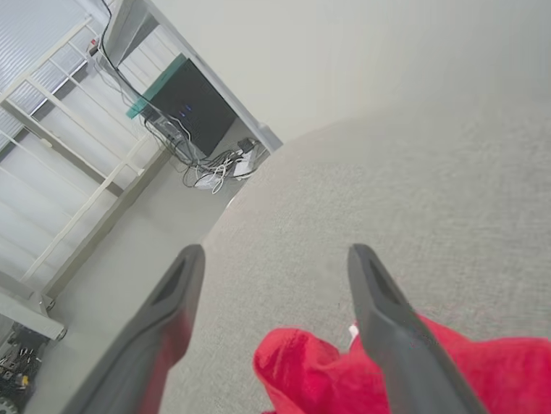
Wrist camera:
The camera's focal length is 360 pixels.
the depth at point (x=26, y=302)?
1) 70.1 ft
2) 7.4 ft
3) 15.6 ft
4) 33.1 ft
2

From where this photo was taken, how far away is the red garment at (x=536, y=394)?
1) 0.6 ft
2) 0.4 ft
2

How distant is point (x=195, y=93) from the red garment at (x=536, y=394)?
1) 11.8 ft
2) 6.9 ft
2

